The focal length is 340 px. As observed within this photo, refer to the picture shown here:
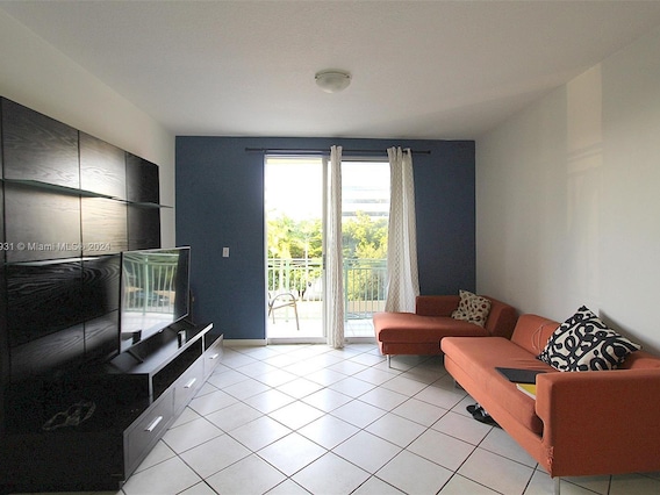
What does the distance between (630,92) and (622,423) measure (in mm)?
1977

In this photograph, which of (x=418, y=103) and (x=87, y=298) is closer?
(x=87, y=298)

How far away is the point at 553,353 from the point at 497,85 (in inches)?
82.0

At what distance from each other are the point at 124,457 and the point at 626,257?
10.5ft

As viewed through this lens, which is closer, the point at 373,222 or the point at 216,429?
the point at 216,429

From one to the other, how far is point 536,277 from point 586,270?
1.98 ft

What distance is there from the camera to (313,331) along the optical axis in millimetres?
4741

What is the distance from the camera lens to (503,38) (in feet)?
6.62

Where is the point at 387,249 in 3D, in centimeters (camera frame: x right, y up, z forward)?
(71, -2, 416)

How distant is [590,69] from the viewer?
2.42m

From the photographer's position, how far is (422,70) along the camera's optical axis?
2.41 meters

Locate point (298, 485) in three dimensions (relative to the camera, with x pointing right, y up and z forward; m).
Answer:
(-0.17, -1.29, 1.83)

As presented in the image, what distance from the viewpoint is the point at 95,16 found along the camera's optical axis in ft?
6.04

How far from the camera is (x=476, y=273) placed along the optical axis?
4.30 metres

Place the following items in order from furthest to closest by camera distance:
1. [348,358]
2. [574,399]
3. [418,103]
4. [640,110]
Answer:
[348,358], [418,103], [640,110], [574,399]

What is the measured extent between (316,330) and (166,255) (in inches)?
99.3

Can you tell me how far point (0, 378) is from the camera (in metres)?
1.65

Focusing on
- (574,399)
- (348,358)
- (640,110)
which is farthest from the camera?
(348,358)

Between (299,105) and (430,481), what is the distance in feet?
9.77

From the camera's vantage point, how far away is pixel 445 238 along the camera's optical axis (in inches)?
170

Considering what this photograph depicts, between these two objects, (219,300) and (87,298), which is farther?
(219,300)

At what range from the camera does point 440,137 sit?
4.18 m

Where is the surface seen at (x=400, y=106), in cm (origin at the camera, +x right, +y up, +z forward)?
(65, 131, 312)
